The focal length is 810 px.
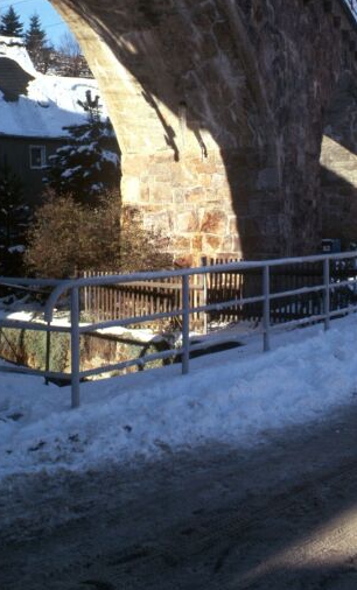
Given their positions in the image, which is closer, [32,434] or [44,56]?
[32,434]

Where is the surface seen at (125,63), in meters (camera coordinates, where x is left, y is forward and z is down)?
(1.05, 15.83, -4.60)

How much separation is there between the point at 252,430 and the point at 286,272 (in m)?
9.79

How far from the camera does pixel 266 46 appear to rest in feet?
50.9

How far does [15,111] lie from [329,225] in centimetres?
1326

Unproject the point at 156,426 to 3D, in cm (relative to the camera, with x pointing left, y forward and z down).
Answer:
(16, 617, 97)

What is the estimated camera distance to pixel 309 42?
1817 cm

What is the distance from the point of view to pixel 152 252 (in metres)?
17.2

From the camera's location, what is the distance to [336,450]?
5898mm

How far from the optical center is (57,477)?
5.15 meters

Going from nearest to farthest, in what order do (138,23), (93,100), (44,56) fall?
(138,23), (93,100), (44,56)

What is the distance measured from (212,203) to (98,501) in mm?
12316

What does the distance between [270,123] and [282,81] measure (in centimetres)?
122

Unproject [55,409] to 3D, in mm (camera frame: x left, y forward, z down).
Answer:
(946, 6325, 877)

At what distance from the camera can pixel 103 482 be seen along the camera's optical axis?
5.11 meters

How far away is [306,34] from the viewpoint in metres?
17.9

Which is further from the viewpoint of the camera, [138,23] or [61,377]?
[138,23]

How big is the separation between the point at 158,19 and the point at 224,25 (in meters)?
1.24

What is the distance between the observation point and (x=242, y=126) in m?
15.9

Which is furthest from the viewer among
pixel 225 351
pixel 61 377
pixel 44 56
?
pixel 44 56

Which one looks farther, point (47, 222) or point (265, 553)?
point (47, 222)

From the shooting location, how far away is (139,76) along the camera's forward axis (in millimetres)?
16002

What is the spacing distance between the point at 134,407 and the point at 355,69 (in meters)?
19.7
